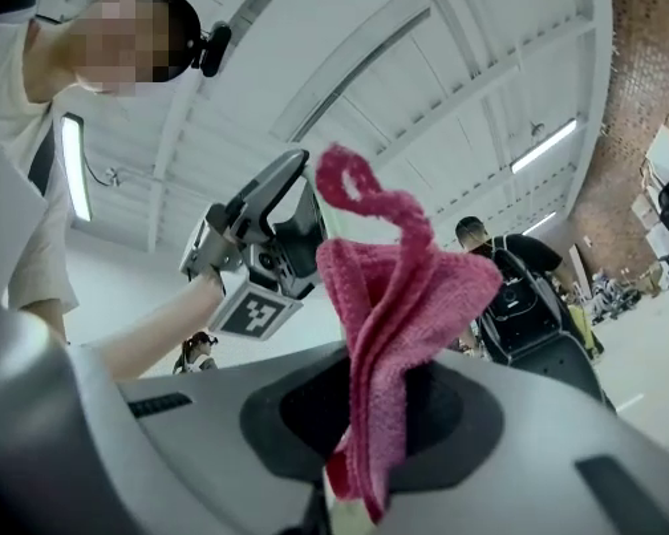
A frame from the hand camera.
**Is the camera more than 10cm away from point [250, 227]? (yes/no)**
Yes.

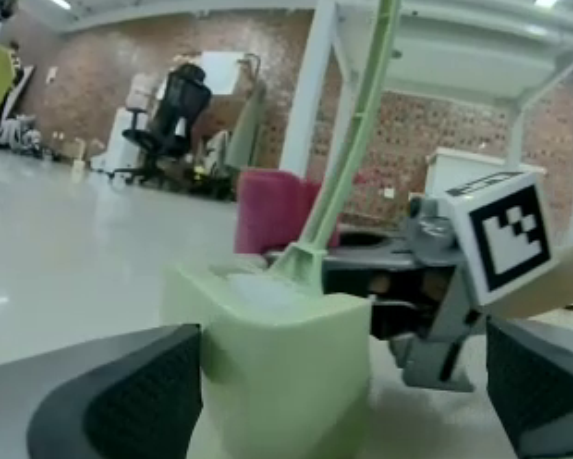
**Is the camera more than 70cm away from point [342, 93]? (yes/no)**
Yes.

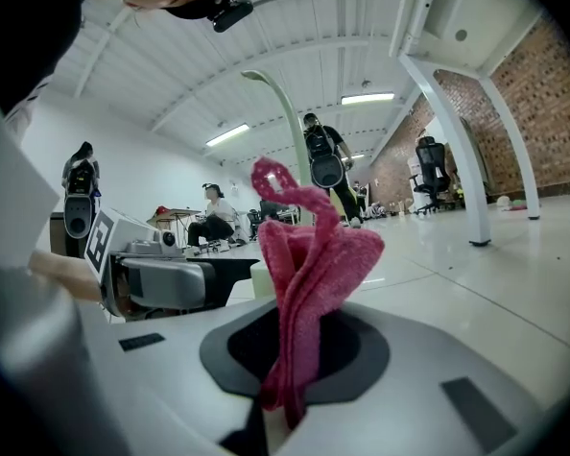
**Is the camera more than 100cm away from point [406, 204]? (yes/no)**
Yes.

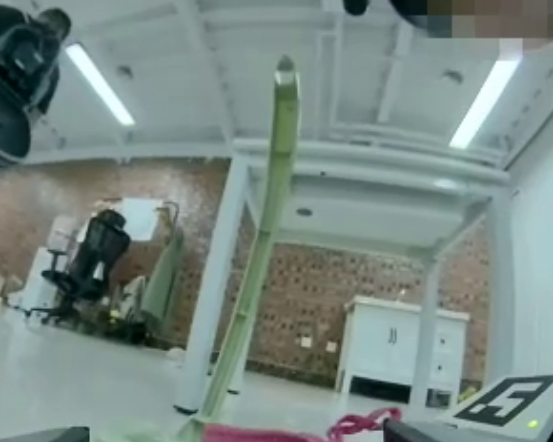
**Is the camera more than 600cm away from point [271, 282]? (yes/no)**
No.

